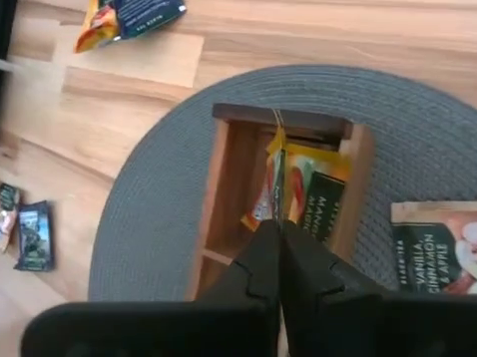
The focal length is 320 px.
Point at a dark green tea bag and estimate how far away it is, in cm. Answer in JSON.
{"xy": [36, 251], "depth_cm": 34.7}
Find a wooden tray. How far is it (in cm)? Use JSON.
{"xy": [318, 131], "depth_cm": 14.7}
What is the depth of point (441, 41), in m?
0.18
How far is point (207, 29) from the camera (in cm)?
25.4
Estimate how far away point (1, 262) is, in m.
0.39
